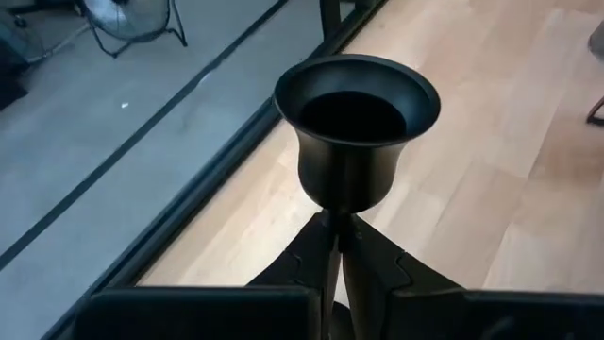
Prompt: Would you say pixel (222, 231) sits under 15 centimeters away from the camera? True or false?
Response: False.

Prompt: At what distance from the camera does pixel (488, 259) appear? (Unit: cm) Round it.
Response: About 24 centimeters from the camera.

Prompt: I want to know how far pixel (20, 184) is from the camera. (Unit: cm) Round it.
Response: Roughly 157 centimeters from the viewpoint.

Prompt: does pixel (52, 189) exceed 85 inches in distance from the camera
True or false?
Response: False.

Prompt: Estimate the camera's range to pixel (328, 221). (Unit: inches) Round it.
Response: Estimated at 4 inches.

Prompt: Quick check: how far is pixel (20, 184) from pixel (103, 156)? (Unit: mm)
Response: approx 445 millimeters

